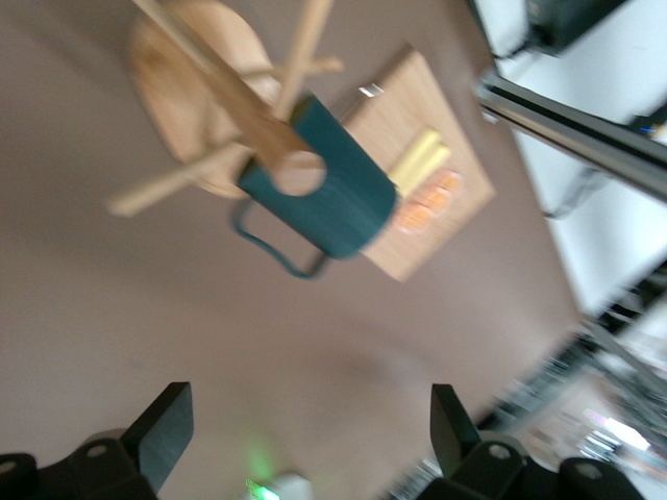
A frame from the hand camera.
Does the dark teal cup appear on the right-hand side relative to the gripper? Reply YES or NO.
YES.

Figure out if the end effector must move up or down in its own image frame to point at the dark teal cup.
up

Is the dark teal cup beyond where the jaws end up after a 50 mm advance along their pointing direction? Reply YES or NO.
YES.

